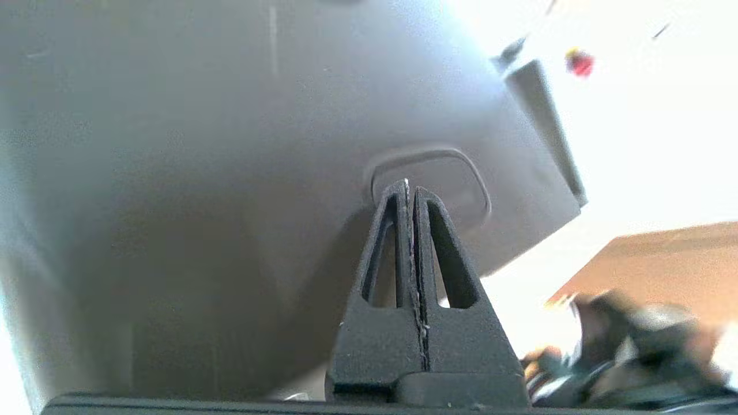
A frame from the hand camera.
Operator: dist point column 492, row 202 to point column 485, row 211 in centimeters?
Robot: 0.7 cm
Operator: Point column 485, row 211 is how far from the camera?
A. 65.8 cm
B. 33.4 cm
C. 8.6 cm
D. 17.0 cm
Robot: D
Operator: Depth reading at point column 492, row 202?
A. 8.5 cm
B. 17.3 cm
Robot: B
